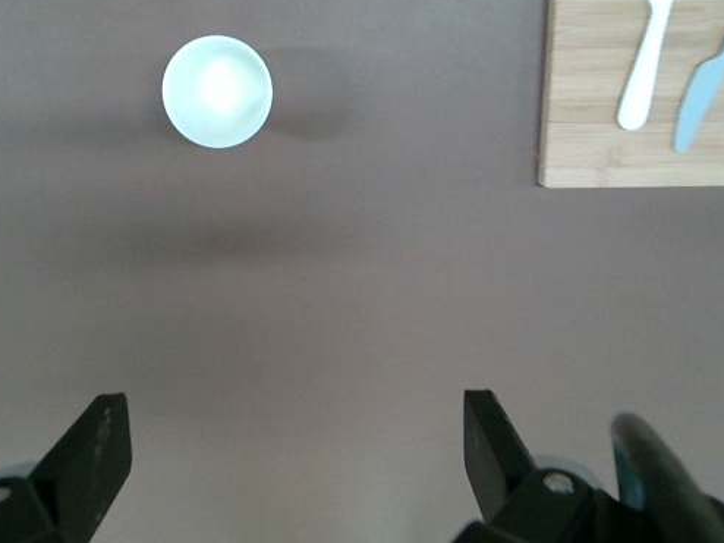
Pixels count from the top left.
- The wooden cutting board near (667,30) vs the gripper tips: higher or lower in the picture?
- The wooden cutting board near (667,30) is higher in the picture.
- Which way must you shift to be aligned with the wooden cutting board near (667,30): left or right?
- From the hand's current position, the wooden cutting board near (667,30) is to the right.
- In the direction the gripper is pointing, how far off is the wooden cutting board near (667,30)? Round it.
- The wooden cutting board near (667,30) lies ahead of the gripper tips, along the gripper axis, by 30 centimeters.
